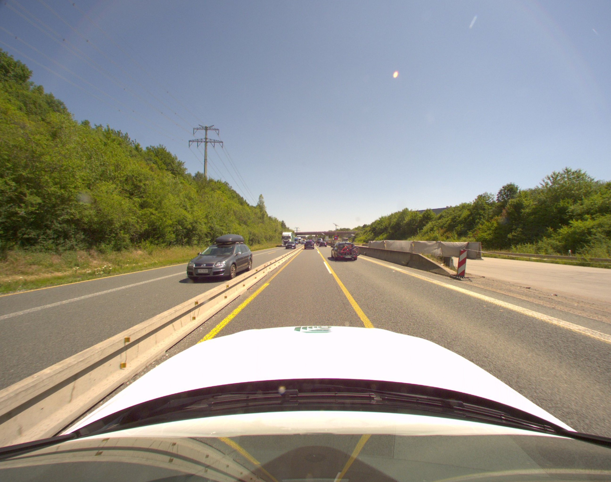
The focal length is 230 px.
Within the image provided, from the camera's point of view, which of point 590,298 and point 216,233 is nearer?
point 590,298

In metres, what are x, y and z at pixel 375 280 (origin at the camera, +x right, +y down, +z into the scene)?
(2.47, 1.52, 8.54)

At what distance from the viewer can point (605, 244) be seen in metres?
20.7

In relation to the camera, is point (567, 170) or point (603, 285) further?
point (567, 170)

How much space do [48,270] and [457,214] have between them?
2389 inches

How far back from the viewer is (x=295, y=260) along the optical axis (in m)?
18.1

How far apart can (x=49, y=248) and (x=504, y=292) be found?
63.2 feet

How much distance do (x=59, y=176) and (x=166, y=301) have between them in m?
11.6

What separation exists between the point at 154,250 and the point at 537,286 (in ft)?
75.7

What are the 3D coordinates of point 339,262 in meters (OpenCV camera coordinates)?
(2.06, 1.58, 15.82)

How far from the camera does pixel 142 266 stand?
13.7m

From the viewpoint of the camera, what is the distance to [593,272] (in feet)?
48.7

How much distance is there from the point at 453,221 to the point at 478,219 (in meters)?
5.40

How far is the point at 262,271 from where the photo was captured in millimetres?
9733

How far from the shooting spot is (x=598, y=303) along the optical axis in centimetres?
584

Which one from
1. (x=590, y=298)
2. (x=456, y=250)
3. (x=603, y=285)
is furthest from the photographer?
(x=456, y=250)

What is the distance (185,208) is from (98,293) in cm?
1831

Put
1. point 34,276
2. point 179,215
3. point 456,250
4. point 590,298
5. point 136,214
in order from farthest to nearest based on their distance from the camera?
point 456,250 > point 179,215 > point 136,214 > point 34,276 > point 590,298

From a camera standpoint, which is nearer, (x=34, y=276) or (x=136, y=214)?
(x=34, y=276)

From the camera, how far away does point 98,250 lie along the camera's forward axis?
14233mm

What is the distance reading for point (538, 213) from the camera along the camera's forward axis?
31.0 meters

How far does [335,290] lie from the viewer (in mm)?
6968

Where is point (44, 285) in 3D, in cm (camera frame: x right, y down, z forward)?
(-964, 166, 831)
